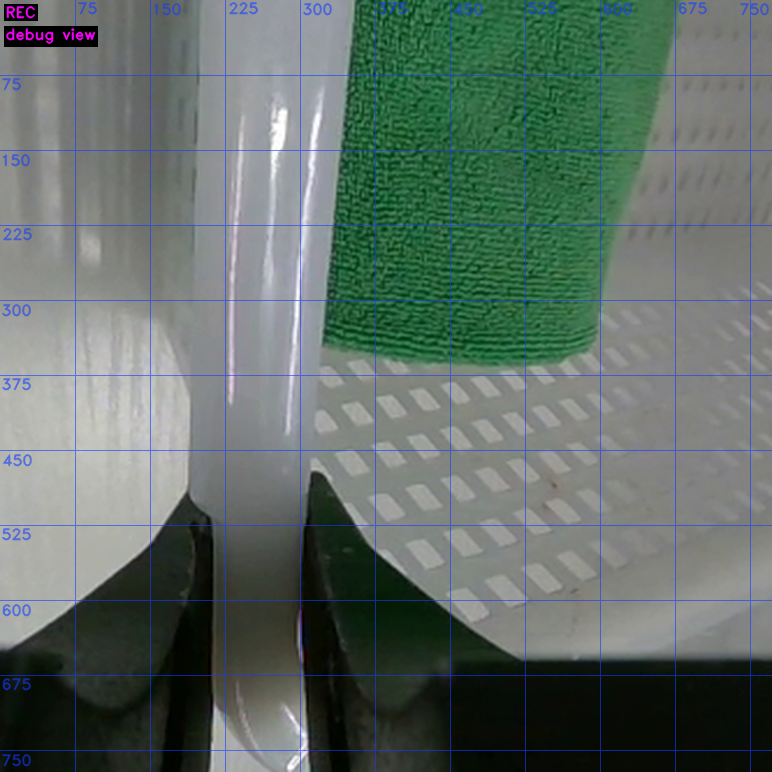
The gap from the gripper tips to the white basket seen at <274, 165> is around 7 centimeters.
